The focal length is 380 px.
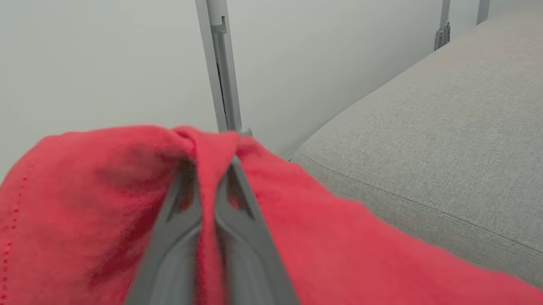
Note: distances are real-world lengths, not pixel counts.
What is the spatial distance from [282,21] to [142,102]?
39.3 cm

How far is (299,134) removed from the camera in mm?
1041

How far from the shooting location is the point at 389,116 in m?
0.599

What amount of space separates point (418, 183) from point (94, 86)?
19.13 inches

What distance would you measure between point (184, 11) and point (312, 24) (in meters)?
0.387

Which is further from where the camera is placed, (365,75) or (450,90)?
(365,75)

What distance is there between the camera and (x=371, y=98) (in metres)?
0.695

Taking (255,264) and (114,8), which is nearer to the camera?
(255,264)

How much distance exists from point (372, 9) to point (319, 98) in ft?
1.060

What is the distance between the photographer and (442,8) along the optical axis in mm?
1468

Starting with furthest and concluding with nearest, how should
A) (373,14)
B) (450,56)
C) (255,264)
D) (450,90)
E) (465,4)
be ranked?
(465,4) > (373,14) > (450,56) > (450,90) > (255,264)

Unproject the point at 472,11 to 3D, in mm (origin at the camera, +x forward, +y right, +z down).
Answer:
(1500, 763, -540)

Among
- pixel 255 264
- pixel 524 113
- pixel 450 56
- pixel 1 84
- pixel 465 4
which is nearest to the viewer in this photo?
pixel 255 264

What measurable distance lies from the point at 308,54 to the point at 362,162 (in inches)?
20.07

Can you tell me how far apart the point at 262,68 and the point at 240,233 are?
0.807 metres

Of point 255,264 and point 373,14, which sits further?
point 373,14

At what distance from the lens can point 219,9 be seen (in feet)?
2.344

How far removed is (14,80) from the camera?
0.474 m

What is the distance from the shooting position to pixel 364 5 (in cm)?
109.1

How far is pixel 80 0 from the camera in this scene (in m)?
0.511

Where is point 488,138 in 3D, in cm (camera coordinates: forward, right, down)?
(51.0, 27.3, -1.9)

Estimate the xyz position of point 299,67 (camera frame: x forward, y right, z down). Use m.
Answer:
(0.952, 0.069, -0.217)

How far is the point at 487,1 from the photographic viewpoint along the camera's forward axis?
4.787 ft
